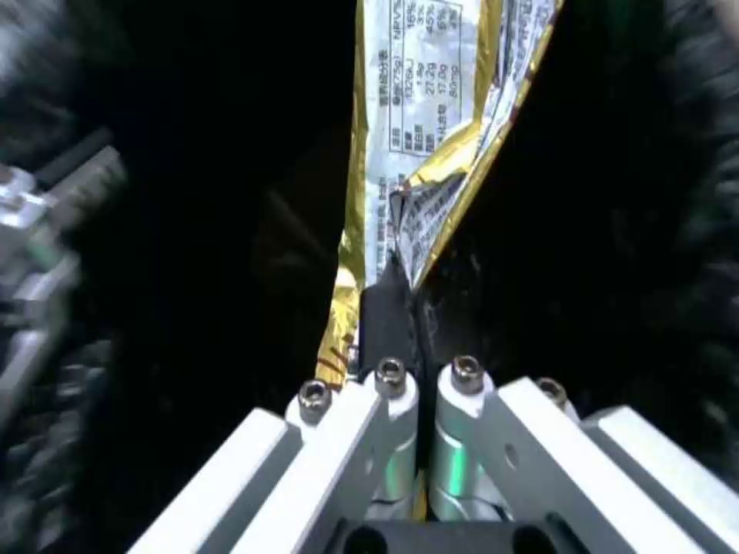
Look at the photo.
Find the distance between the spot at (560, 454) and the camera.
6.3 centimetres

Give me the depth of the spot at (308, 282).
27.4 centimetres

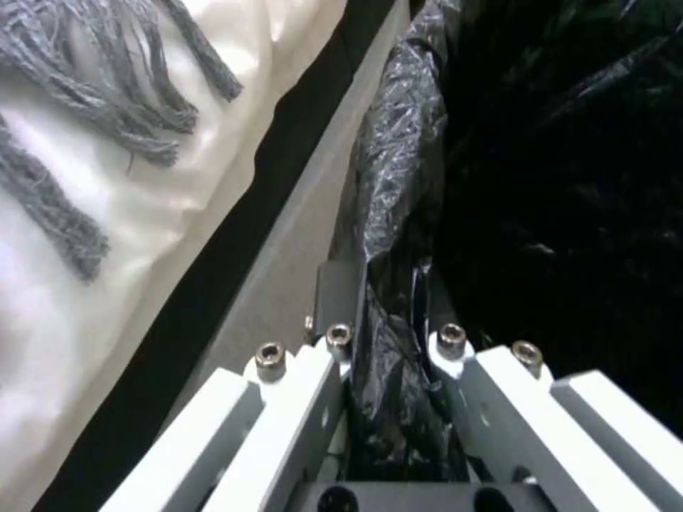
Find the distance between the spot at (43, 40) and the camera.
18.1 centimetres

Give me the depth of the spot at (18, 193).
17.1 centimetres

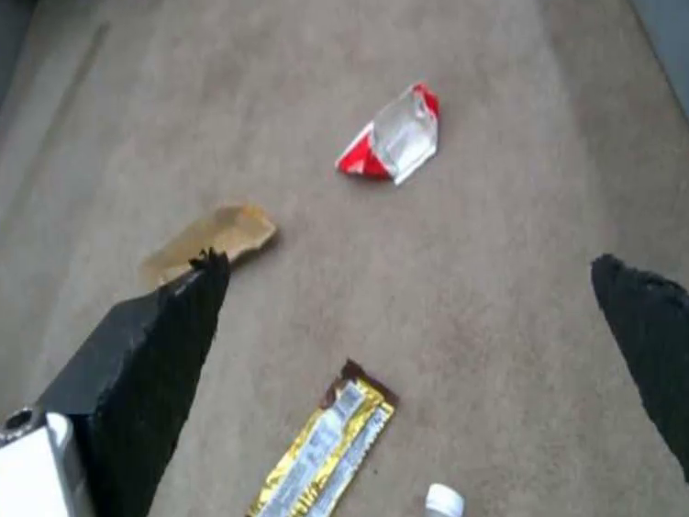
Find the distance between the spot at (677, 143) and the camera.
50.7 centimetres

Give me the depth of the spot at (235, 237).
60.6 centimetres

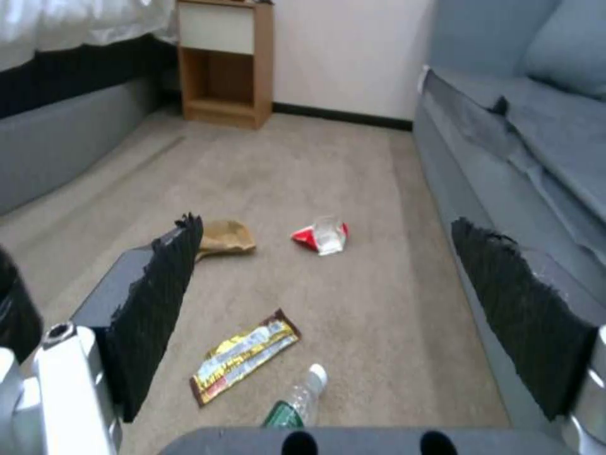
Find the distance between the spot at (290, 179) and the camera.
115.9 centimetres

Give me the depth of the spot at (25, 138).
86.6 centimetres

